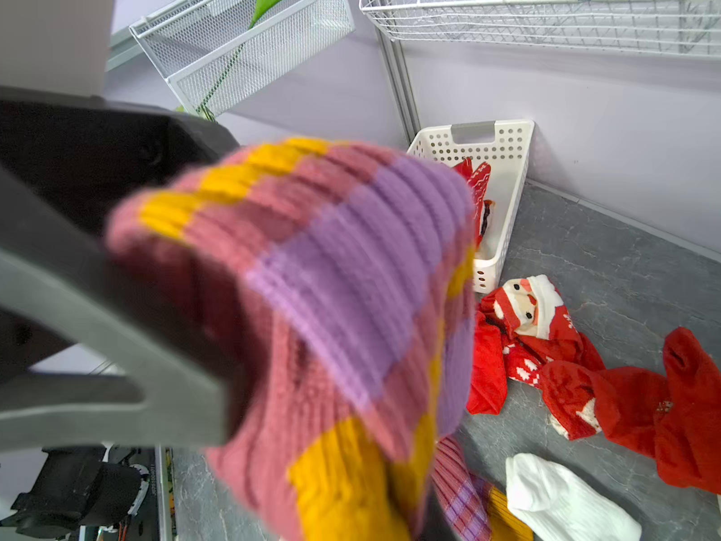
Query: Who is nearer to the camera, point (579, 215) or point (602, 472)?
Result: point (602, 472)
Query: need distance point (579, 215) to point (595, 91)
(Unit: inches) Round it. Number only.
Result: 6
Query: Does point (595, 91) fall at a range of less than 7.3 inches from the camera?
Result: no
